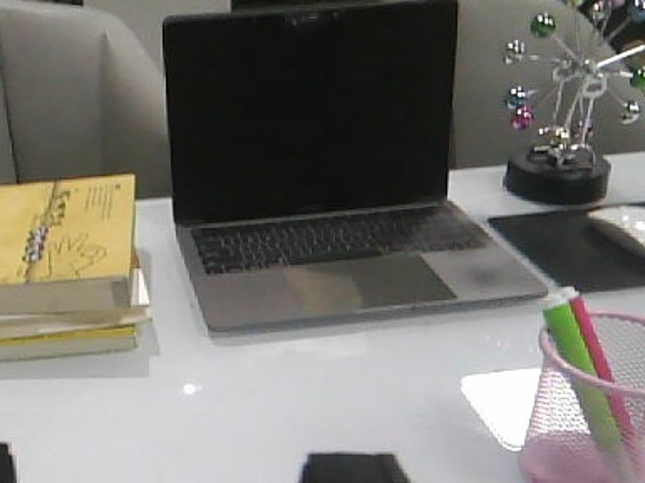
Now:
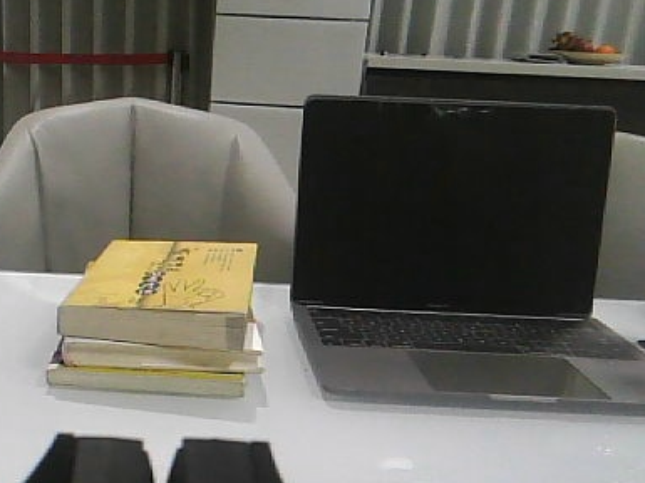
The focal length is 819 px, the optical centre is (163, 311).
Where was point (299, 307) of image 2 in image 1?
[182, 229]
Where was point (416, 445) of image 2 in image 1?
[291, 376]
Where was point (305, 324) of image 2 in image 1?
[189, 250]
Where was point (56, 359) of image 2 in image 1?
out of view
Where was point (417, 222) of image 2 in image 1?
[284, 133]
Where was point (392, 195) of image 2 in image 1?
[258, 110]
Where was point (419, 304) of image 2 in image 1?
[293, 209]
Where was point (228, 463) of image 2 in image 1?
on the gripper
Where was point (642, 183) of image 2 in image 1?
[497, 38]
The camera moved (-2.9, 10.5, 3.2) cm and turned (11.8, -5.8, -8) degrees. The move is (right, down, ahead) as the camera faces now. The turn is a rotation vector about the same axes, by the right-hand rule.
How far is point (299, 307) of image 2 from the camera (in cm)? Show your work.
Same point in image 1: (182, 229)
Lens distortion: small
With the camera's turn undone = (182, 229) rotated by (-11.8, 5.8, 8) degrees = (265, 407)
Shift in y = 407 - 307 = 100 px
Pixels from centre = 407 - 311 = 96 px
Depth = (focal length * move down - pixels from centre * move ahead) / shift = (819 * 10.5 - 96 * 3.2) / 100 = (8599.5 - 307.2) / 100 = 8292.3 / 100 = 82.9 cm
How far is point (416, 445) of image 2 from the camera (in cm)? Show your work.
Same point in image 1: (291, 376)
Lens distortion: small
With the camera's turn undone = (291, 376) rotated by (-11.8, 5.8, 8) degrees = (362, 579)
Shift in y = 579 - 445 = 134 px
Pixels from centre = 579 - 311 = 268 px
Depth = (focal length * move down - pixels from centre * move ahead) / shift = (819 * 10.5 - 268 * 3.2) / 134 = (8599.5 - 857.6) / 134 = 7741.9 / 134 = 57.8 cm
